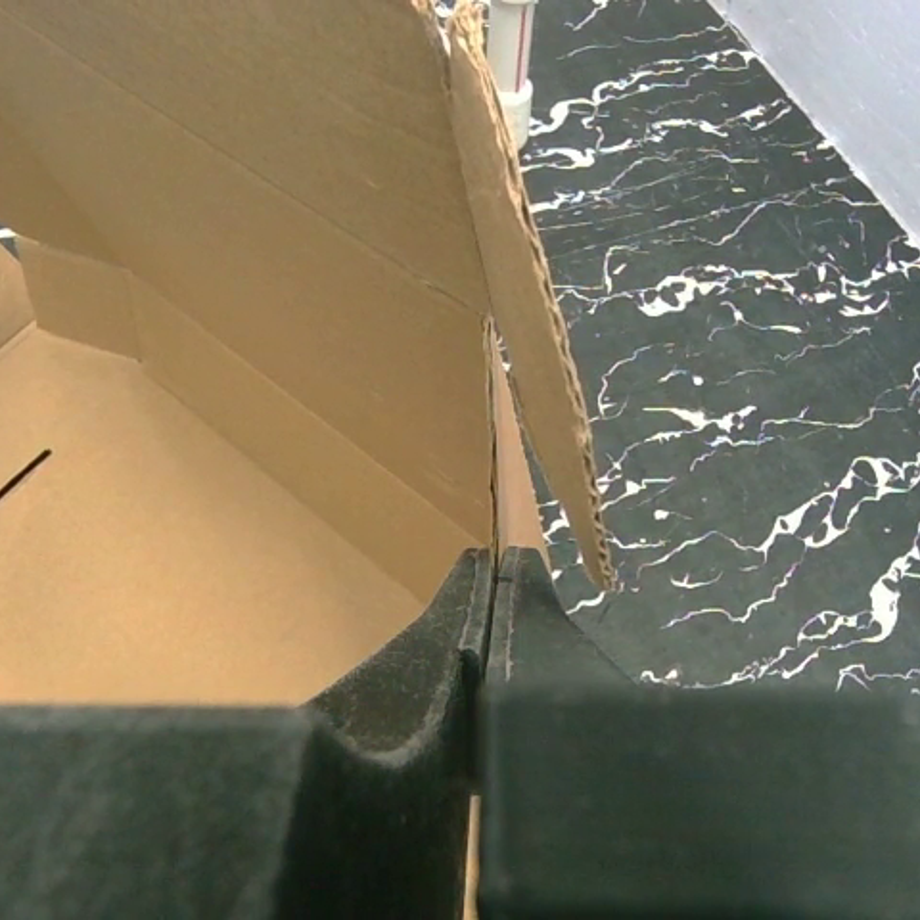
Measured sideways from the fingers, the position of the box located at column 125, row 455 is 20.3 centimeters left.
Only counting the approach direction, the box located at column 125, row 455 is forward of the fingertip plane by 19.7 centimeters.
